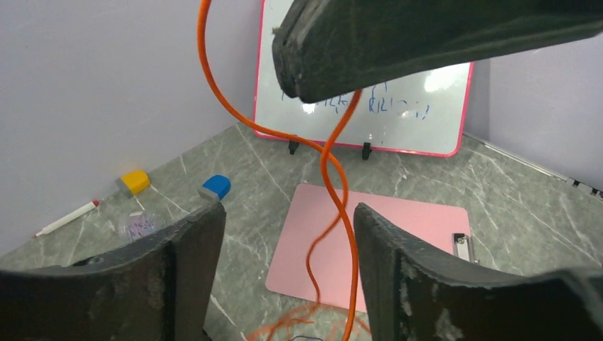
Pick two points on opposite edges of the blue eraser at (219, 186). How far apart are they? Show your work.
Physical size ≈ 4.6 cm
Edge pixels: (209, 178), (228, 192)
Apparent size = √((228 − 209)² + (192 − 178)²) = 24 px
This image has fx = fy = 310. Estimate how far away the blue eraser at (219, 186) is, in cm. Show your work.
Depth = focal length × physical size ÷ apparent size = 310 × 4.6 ÷ 24 = 59.4 cm
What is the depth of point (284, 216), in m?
0.55
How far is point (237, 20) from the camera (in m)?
0.62
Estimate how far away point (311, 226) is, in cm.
53.1
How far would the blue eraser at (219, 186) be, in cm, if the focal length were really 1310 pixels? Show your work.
Depth = focal length × physical size ÷ apparent size = 1310 × 4.6 ÷ 24 = 251.1 cm
